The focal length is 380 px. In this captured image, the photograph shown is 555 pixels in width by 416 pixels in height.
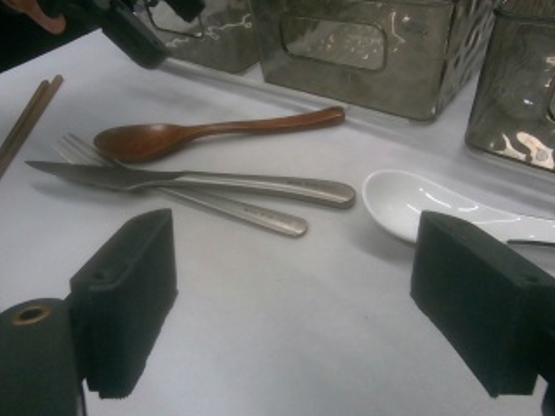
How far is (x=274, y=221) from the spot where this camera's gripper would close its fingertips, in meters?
0.098

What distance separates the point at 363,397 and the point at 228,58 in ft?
0.986

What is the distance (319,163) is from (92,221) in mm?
151

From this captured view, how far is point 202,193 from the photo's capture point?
234mm

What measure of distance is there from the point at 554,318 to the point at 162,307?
0.078 metres

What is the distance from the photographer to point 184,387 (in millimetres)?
156

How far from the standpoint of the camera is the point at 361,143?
25.2 centimetres

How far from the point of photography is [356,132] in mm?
260

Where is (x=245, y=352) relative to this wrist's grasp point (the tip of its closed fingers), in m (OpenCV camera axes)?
(-0.017, 0.056, 0.051)

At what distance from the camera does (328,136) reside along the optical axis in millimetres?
262

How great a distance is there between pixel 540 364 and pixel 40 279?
23.0 cm

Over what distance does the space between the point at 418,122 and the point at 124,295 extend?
239 mm

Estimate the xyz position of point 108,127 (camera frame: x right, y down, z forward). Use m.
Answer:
(-0.146, -0.069, 0.317)

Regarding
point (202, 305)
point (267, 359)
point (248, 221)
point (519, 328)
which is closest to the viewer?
point (519, 328)

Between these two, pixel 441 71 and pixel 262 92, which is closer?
pixel 441 71

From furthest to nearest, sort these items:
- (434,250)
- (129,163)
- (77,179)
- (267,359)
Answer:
1. (129,163)
2. (77,179)
3. (267,359)
4. (434,250)

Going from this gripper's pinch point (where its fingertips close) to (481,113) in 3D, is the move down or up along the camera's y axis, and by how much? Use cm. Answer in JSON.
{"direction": "up", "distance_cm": 5.8}

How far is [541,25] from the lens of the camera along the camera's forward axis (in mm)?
168

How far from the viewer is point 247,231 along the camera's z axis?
0.695 feet

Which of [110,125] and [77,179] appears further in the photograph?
[110,125]

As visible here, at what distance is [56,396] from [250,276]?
147 millimetres

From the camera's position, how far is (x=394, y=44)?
9.06 inches

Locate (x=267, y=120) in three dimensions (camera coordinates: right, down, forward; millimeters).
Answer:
(-7, -64, 274)

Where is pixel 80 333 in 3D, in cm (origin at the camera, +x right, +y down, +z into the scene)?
(-3.4, 2.2, 6.3)

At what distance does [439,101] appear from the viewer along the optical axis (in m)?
0.248

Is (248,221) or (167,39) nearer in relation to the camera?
(248,221)

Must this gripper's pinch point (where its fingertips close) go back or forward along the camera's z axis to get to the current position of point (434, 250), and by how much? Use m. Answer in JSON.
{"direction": "back", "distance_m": 0.021}
